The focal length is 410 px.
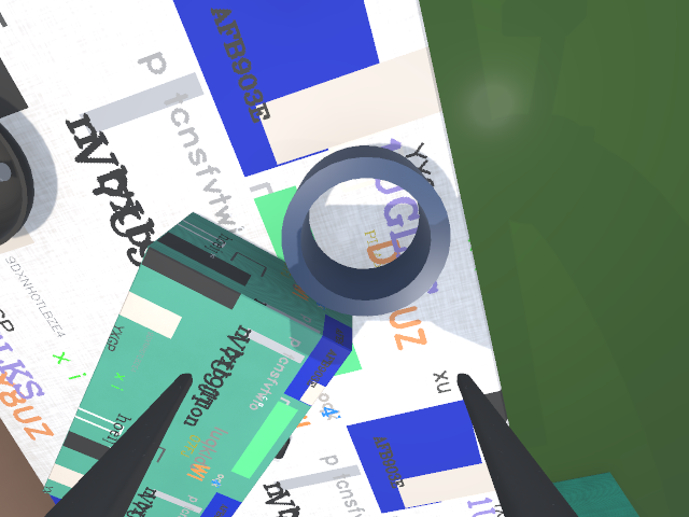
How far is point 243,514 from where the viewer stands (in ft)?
1.325

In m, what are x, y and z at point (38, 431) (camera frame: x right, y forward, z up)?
(-0.274, 0.368, -0.155)

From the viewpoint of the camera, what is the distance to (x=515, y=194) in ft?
3.817

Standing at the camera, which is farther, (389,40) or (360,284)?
(360,284)

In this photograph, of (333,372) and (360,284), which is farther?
(360,284)

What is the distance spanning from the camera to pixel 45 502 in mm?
395

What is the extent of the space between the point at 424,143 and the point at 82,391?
1.123 ft

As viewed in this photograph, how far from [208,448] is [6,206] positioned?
215 millimetres

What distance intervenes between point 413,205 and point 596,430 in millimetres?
1623

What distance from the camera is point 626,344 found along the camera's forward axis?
52.92 inches

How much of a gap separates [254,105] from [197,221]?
0.085m

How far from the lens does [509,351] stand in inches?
53.79

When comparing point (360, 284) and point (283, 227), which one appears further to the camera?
point (360, 284)

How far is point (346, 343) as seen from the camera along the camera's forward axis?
25.0 cm

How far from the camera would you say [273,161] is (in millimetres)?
271

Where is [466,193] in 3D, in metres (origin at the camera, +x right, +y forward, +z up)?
(0.346, 1.166, 0.184)

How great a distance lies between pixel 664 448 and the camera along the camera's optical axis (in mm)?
1512
